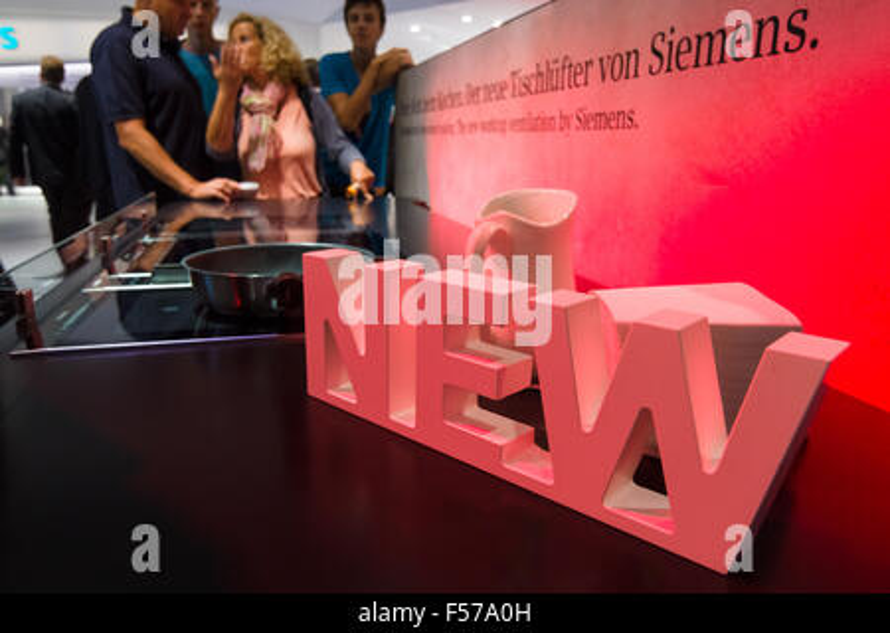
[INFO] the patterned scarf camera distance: 2.75 m.
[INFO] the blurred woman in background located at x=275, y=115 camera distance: 2.82 m.
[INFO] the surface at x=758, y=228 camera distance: 1.44 m.
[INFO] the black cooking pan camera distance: 1.48 m.
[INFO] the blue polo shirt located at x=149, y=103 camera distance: 2.58 m.
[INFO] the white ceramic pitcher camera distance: 1.31 m.
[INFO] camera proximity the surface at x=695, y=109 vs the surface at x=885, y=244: The surface at x=885, y=244.
